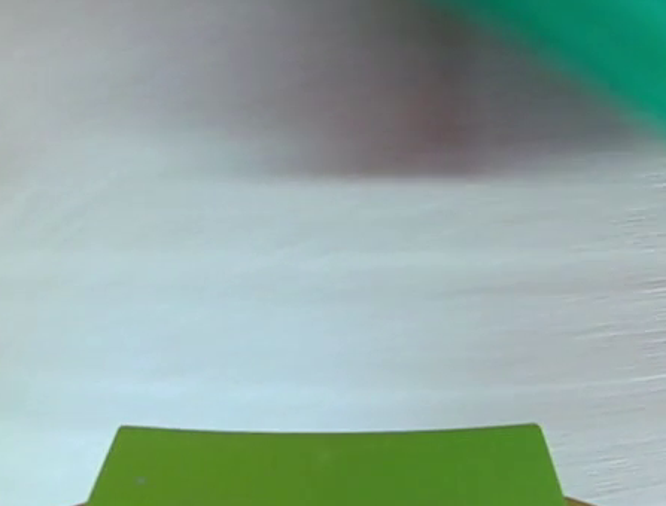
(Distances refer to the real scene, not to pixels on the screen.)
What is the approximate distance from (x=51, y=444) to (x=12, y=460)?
22 mm

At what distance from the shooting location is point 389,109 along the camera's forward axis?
14.6 cm

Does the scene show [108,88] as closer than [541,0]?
No

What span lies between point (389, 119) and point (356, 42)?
0.066 ft

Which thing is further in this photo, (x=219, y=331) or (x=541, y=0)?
(x=219, y=331)

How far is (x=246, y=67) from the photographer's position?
0.145 m

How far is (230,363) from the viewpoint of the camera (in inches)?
6.67

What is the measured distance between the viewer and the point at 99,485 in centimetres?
7.4

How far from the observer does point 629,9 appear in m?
0.097

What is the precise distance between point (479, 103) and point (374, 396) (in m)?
0.083

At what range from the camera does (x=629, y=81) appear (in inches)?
4.32

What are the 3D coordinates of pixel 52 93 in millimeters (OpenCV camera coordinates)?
(-73, -41, 149)

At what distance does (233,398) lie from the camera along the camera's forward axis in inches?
6.79

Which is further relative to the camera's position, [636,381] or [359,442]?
[636,381]

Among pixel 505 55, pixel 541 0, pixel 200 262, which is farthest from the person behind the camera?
pixel 200 262

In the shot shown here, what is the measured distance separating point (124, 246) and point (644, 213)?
0.452 ft

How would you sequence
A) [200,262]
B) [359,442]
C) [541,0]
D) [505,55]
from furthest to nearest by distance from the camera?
[200,262] > [505,55] > [541,0] > [359,442]

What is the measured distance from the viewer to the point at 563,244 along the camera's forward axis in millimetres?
154

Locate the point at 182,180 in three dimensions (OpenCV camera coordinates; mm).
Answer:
(-38, -18, 154)

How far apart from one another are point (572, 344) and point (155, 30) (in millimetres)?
137

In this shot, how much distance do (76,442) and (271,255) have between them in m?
0.093

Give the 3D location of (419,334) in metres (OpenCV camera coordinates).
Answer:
(0.023, 0.021, 0.163)

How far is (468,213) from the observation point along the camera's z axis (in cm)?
15.3
